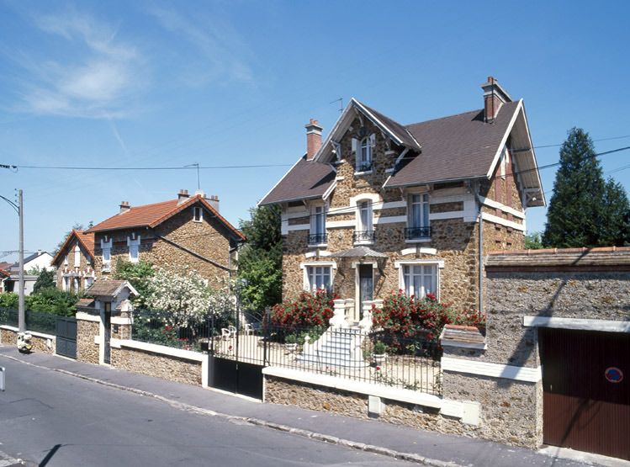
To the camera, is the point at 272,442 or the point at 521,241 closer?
the point at 272,442

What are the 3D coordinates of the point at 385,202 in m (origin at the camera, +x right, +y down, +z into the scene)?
(2.66, -1.17, 19.28)

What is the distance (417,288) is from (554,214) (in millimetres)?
15886

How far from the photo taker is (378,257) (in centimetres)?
1920

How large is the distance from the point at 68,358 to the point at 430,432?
16.2m

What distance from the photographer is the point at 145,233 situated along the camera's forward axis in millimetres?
27312

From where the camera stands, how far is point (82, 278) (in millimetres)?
33000

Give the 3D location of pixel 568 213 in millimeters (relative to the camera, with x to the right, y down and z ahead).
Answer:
(14572, -1162, 29422)

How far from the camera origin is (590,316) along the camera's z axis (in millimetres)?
8203

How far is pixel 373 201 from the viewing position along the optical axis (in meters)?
19.7

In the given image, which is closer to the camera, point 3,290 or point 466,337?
point 466,337

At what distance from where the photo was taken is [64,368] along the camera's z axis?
1848 cm

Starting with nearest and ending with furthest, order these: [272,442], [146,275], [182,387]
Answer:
[272,442] → [182,387] → [146,275]

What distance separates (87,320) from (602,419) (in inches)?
671

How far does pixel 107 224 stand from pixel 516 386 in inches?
1053

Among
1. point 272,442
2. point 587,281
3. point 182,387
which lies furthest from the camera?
point 182,387

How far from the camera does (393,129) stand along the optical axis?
64.4ft

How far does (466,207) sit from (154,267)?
16.7 metres

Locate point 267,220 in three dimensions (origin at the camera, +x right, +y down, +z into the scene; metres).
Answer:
(-2.32, -0.62, 25.20)

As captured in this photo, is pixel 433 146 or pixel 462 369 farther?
pixel 433 146

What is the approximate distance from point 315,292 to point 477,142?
855 centimetres

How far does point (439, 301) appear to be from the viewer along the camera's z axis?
17.5 meters

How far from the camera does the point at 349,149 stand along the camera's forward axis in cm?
2059
